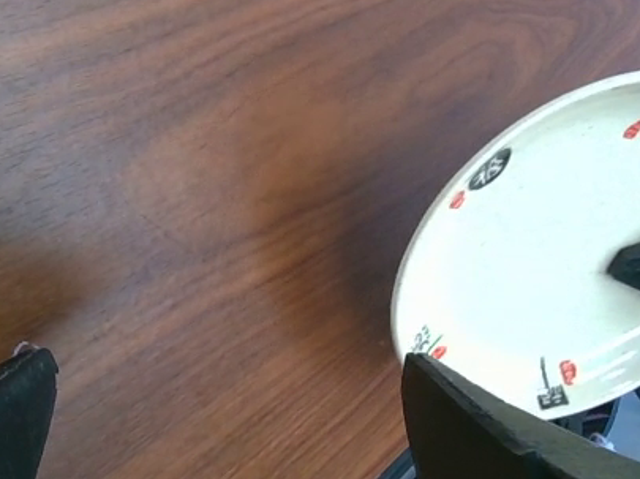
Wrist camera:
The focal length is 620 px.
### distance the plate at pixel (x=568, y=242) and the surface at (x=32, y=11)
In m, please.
approximately 0.203 m

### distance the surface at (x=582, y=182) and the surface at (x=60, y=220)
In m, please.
approximately 0.179 m

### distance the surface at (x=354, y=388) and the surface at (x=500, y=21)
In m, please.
approximately 0.205 m

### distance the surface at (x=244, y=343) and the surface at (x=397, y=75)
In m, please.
approximately 0.135 m

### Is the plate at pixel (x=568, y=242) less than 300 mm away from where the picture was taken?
yes

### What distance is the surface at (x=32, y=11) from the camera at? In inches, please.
approximately 6.1 in

